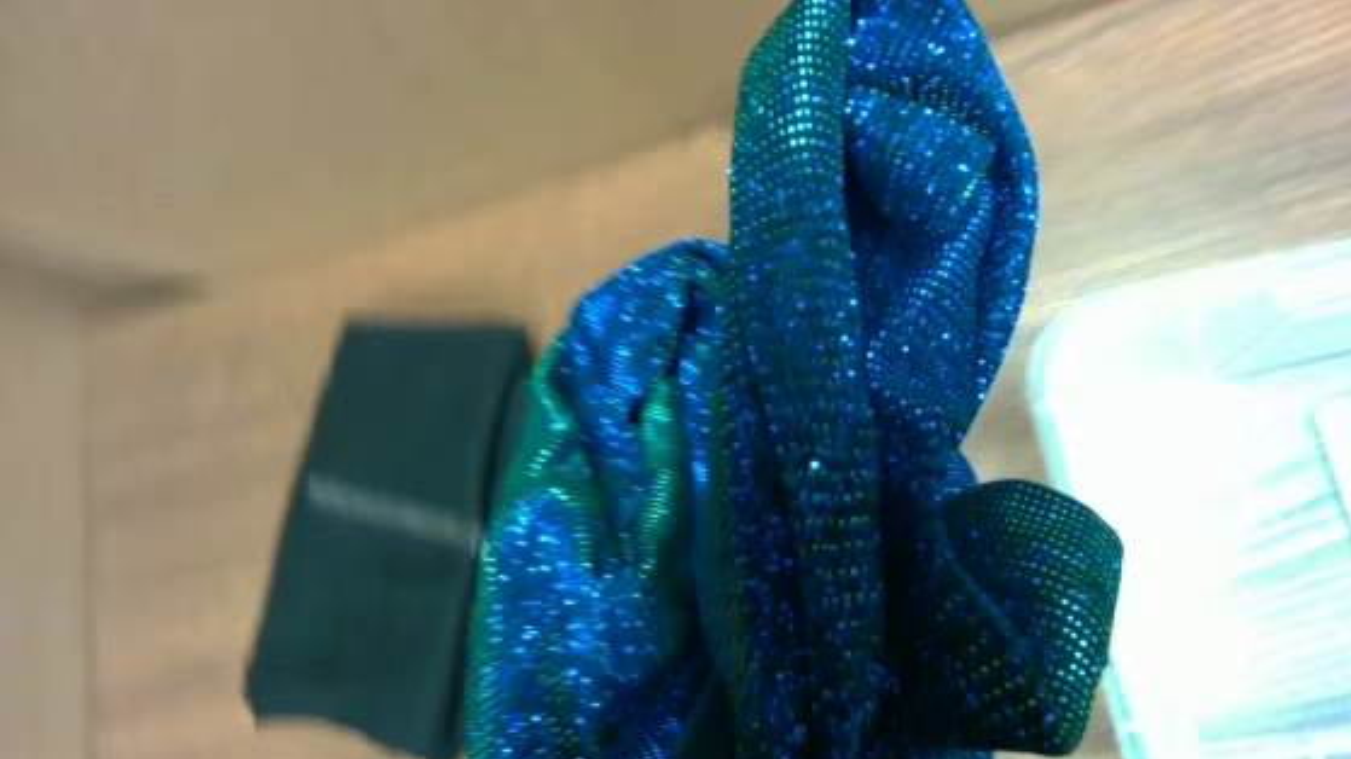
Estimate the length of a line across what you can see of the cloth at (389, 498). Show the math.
True size ≈ 22.4 cm
Endpoints: (351, 726), (419, 326)
Apparent size = √((419 − 351)² + (726 − 326)²) = 406 px
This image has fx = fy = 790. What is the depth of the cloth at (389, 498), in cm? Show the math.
Depth = focal length × true size / apparent size = 790 × 22.4 / 406 = 43.6 cm
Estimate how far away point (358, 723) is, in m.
0.422
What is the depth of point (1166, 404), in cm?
38.0
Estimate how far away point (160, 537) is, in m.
0.527
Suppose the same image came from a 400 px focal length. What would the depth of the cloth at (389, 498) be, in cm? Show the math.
Depth = focal length × true size / apparent size = 400 × 22.4 / 406 = 22.1 cm
